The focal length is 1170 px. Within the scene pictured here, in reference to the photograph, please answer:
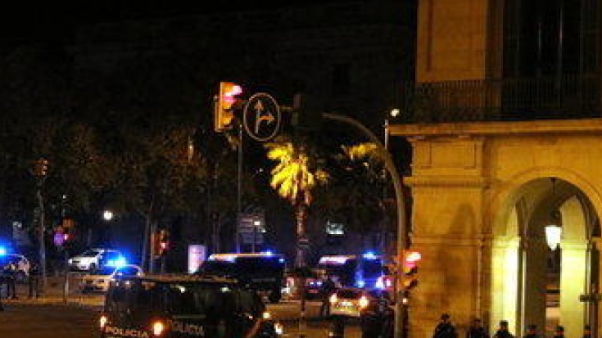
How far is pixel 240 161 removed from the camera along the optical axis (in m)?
49.9

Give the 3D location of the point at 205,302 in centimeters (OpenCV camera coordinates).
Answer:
(-215, 302, 2650)

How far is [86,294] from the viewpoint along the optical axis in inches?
2051

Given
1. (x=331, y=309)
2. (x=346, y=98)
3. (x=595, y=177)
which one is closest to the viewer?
(x=595, y=177)

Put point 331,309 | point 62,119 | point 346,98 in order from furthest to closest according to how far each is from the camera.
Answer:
point 346,98, point 62,119, point 331,309

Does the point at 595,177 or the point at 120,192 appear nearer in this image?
the point at 595,177

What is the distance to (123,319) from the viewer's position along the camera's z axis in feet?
84.0

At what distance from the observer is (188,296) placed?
85.6 feet

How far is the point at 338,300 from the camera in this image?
1610 inches

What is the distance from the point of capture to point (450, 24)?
24487mm

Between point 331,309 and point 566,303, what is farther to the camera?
point 331,309

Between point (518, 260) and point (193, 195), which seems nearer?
point (518, 260)

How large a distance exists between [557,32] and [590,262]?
16.5 ft

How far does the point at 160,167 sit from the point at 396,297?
36.6m

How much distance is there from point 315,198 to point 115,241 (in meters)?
25.9

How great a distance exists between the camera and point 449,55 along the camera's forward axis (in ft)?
80.4

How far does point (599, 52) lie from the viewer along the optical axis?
74.8 ft

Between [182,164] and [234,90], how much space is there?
33375mm

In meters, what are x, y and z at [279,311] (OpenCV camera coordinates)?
(-0.85, 5.65, 46.51)

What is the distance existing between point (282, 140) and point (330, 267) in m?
6.32

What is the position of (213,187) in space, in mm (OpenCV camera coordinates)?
(-4460, 916, 59508)

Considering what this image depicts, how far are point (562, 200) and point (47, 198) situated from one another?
158 ft

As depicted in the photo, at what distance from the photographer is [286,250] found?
72630 mm
